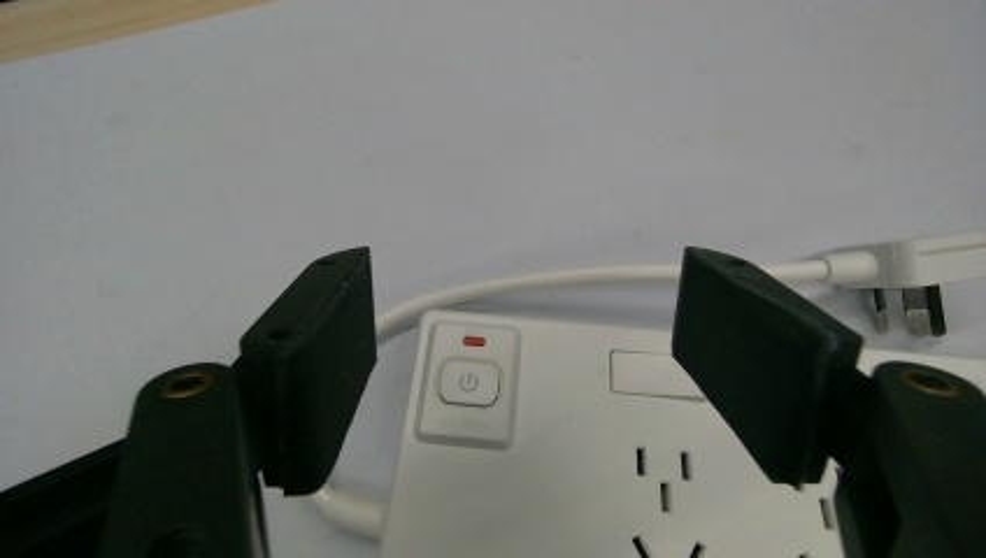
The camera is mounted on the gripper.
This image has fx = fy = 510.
Query: If the picture were mirrored vertically, on which side of the plug located at (915, 263) would the power strip located at (573, 456) show up, left or right?
Result: left
Query: If I add a logo on one half, which half keeps it off the plug located at (915, 263), left or right?
Result: left
Query: If the photo were read like a map with north at the top, which of the plug located at (915, 263) or the power button located at (470, 377) would be further south?
Result: the power button
